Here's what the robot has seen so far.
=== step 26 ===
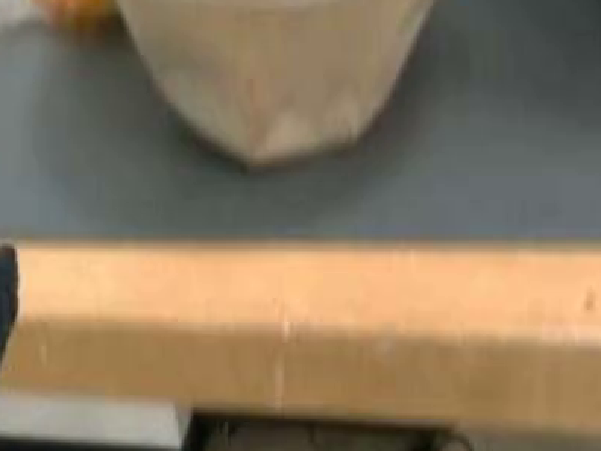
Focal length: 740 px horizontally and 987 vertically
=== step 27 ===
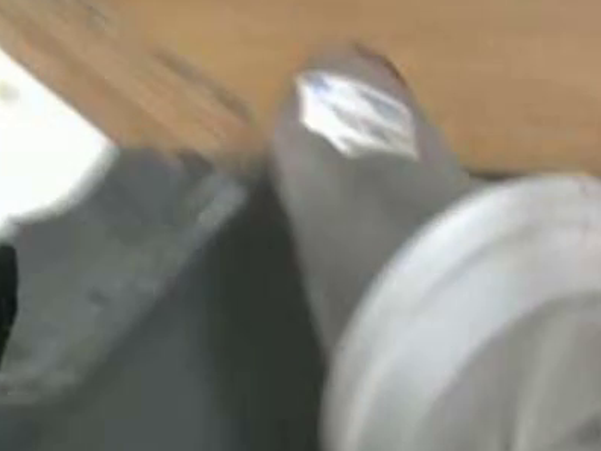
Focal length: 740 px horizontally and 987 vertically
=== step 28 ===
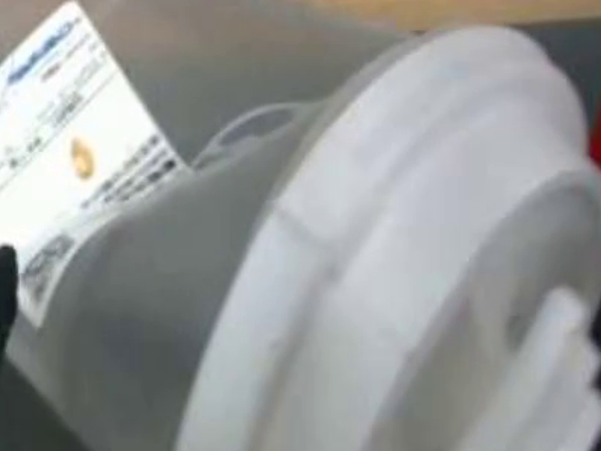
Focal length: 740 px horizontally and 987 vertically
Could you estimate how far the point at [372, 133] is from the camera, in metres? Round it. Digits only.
0.10
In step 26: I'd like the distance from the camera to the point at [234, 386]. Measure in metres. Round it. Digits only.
0.20
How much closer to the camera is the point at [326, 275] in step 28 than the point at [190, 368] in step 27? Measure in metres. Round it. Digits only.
0.14
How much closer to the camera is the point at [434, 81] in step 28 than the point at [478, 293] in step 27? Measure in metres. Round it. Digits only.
0.04
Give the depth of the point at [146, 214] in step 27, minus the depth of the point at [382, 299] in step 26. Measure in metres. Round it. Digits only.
0.07
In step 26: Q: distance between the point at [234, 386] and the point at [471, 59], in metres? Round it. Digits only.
0.14
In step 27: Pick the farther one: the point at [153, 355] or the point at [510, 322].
point at [153, 355]
